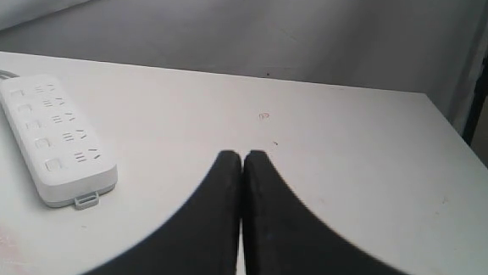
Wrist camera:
Determine if the end effector, advanced 60 centimetres along its pointing direction, would still be short of the power strip. no
What's the lateral misalignment of the power strip relative to the jaws (cm)? Use signs: + is right. -19
